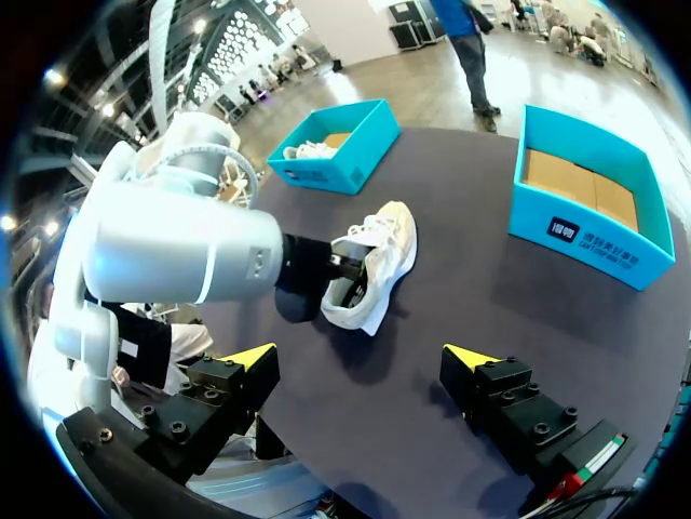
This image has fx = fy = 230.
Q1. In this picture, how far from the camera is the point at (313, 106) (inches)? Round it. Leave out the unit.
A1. 133

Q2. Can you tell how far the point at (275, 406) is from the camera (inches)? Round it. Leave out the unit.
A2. 18

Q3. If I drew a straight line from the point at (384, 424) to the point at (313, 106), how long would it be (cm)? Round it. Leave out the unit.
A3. 453

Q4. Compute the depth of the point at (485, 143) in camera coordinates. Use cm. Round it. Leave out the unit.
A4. 50

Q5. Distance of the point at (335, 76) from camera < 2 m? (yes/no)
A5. no

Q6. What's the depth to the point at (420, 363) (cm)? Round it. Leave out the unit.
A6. 36

